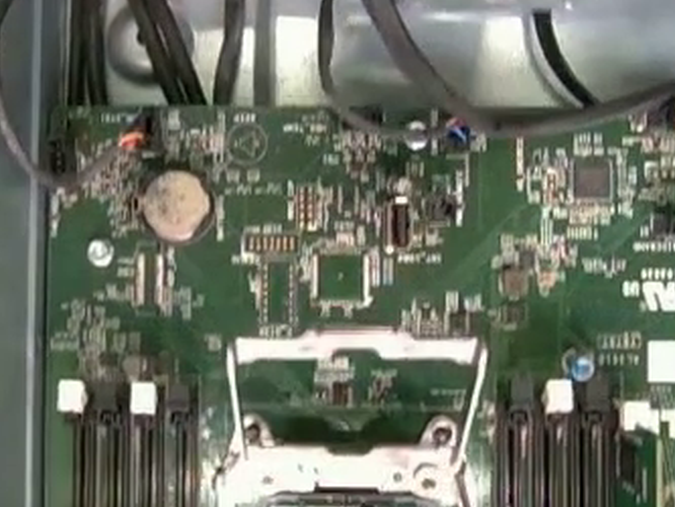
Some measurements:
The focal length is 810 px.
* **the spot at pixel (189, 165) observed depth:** 23.9 cm
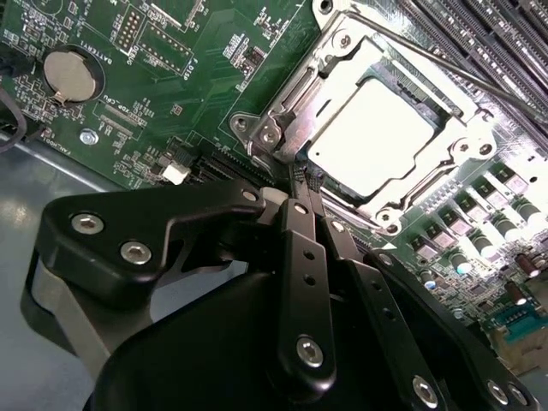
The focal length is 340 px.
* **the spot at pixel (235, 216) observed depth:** 10.6 cm
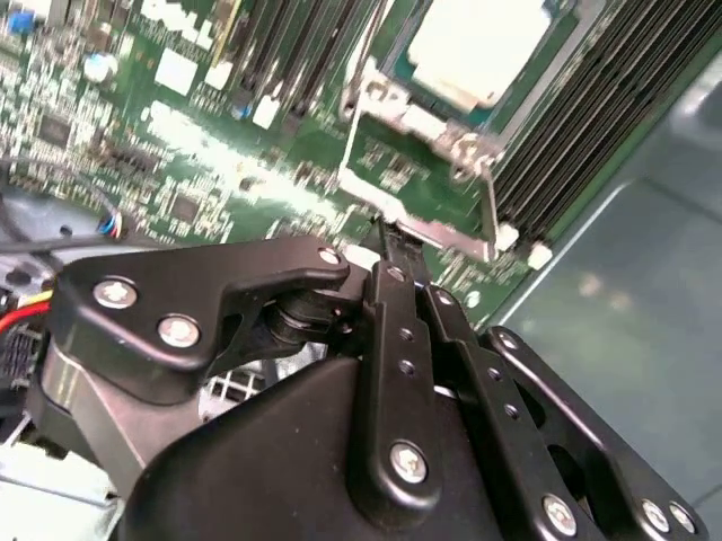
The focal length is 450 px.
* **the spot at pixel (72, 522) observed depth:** 18.0 cm
